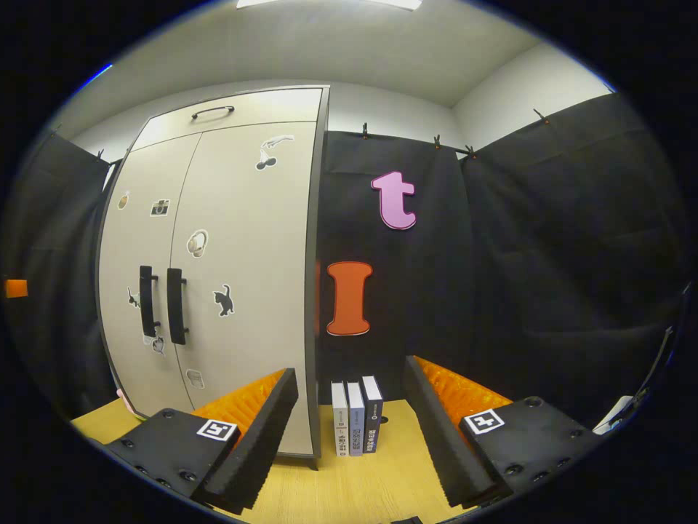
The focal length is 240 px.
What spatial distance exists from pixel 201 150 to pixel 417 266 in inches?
34.21

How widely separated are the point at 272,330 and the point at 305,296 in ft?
0.280

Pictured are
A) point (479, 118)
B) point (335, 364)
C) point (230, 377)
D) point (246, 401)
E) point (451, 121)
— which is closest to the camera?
point (246, 401)

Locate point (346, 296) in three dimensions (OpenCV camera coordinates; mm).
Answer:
(-10, 150, 882)

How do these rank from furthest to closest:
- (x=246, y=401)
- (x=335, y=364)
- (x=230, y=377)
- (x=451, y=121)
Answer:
(x=451, y=121)
(x=335, y=364)
(x=230, y=377)
(x=246, y=401)

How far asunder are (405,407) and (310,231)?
2.875 feet

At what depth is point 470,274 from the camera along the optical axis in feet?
3.085

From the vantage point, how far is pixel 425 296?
91.8 centimetres

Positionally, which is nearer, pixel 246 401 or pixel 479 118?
pixel 246 401

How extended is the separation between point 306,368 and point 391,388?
28.55 inches

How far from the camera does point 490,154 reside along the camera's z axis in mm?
852

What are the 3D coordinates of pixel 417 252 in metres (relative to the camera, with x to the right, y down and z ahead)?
(0.285, -0.043, 0.933)

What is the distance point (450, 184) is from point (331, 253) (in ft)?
2.246

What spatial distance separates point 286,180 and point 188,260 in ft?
0.785

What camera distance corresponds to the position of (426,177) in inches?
39.17

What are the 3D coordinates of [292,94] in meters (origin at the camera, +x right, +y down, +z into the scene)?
(-0.133, -0.461, 0.412)

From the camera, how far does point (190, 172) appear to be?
35.5cm

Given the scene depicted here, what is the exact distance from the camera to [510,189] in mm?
758

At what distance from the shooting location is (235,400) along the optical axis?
0.293ft

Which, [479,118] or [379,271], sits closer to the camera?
[379,271]

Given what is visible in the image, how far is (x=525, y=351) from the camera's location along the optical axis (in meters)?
0.622

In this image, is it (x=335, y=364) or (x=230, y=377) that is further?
(x=335, y=364)

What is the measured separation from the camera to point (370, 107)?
1544mm
